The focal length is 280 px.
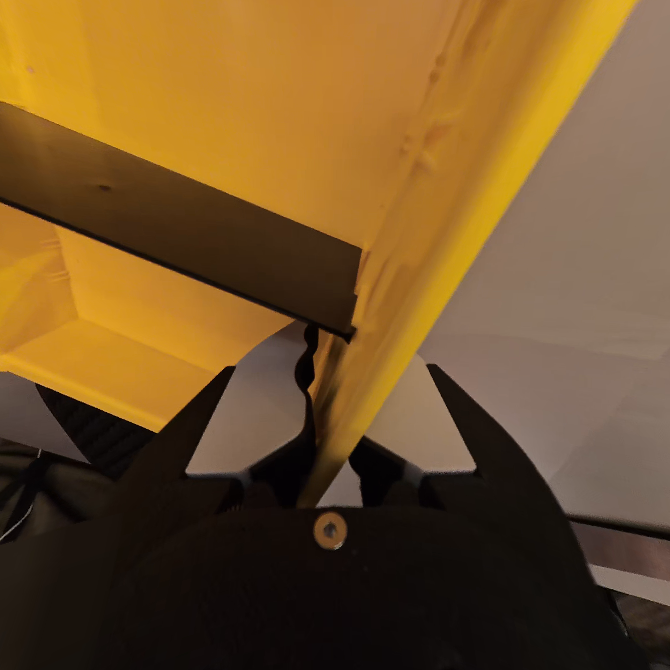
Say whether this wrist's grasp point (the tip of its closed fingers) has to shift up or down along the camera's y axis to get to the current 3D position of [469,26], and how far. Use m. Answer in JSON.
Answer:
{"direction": "up", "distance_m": 0.076}

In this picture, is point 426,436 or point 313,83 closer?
point 426,436

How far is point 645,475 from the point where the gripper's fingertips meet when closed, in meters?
0.272

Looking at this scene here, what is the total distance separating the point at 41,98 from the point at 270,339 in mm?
159

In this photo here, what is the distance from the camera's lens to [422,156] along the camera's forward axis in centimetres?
8.4

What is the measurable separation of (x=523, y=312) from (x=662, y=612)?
8.214 feet

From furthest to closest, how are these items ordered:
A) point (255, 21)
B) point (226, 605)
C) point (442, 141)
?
point (255, 21), point (442, 141), point (226, 605)

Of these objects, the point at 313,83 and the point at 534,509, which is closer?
the point at 534,509

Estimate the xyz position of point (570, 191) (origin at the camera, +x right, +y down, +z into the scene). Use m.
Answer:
(0.093, -0.057, 0.111)

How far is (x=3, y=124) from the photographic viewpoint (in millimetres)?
114

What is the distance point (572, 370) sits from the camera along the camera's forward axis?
0.492 ft

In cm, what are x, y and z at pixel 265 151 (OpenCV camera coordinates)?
(-3.0, -8.0, 12.2)

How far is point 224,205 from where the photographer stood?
122 millimetres

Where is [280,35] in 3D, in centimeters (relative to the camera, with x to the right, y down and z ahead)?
(-2.0, -10.9, 10.2)

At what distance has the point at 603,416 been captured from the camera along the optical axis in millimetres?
160

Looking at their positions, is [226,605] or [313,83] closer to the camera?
[226,605]

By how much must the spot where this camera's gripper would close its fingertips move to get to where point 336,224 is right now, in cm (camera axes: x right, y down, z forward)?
(0.2, -4.5, -1.4)

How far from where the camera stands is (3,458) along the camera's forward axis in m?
0.427

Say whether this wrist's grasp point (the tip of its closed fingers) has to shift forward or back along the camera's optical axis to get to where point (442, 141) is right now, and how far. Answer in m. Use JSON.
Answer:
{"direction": "back", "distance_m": 0.078}

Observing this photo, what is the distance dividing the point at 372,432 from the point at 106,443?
0.327m

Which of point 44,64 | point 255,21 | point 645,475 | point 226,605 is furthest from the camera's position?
point 645,475

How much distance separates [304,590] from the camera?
0.142 ft

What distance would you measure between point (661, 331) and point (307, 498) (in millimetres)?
173

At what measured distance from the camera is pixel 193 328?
184 millimetres

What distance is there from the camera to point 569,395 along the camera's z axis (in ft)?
0.519

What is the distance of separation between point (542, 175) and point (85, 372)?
0.264 metres

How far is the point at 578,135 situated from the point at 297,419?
14.0cm
